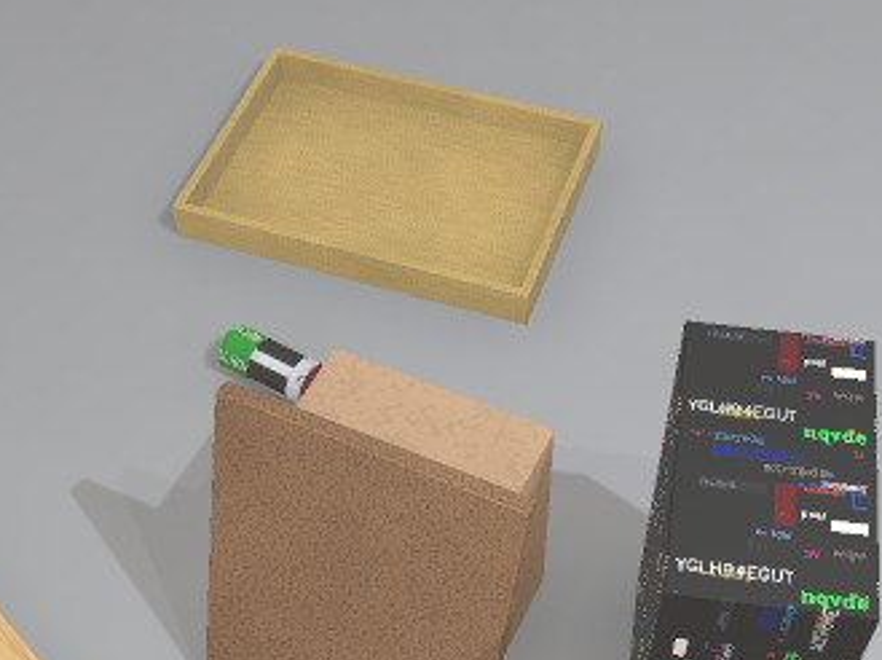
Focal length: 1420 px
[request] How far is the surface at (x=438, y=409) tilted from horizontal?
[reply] ~0 deg
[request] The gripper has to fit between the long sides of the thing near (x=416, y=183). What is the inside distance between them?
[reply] ~11.7 cm
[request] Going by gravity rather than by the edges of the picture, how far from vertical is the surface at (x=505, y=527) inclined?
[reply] ~19 deg
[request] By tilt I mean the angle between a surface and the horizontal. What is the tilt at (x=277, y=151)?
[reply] ~0 deg
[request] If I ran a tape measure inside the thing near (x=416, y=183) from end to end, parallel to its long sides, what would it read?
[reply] ~17.2 cm
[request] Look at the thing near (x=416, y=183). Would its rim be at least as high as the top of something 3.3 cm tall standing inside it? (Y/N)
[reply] N
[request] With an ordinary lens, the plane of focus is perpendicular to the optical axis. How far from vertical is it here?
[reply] ~50 deg
